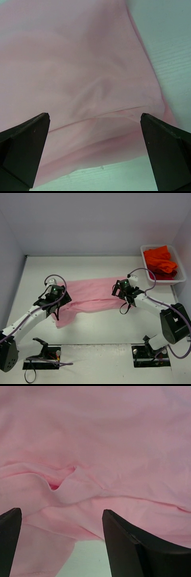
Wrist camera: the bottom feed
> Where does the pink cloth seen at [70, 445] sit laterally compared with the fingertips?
0.008 m right
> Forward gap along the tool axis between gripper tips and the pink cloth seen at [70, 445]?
0.111 m
